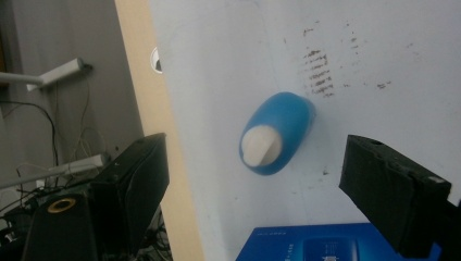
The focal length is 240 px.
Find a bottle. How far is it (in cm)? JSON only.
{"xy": [277, 133], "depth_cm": 20.1}
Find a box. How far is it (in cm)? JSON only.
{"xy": [304, 245], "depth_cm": 31.9}
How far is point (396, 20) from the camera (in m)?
0.310
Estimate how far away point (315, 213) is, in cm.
36.9
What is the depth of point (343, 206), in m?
0.354
